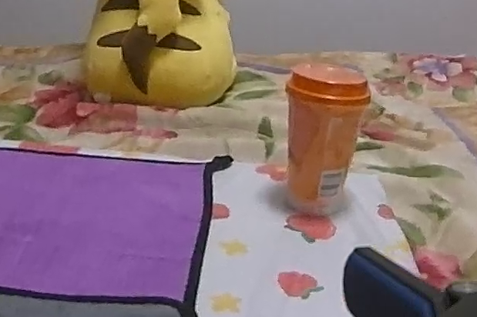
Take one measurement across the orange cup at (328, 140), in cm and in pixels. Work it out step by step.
True span: about 6.5 cm
Endpoints: (288, 132), (355, 146)
Apparent span = sqrt((355 - 288)^2 + (146 - 132)^2) = 68 px
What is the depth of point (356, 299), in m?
0.120
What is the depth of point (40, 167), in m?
0.614
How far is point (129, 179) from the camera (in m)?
0.593
